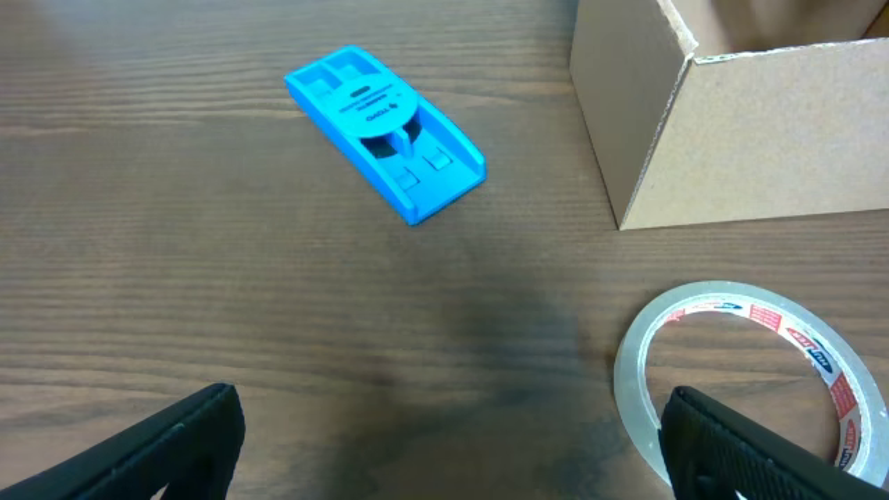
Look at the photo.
Horizontally, the cardboard seen at [732, 88] is offset from the gripper to the right.
The along-axis distance from the fingertips to the cardboard seen at [732, 88] works out to 3.7 inches.
To line up on the cardboard seen at [732, 88], the camera view shows the gripper should go up.
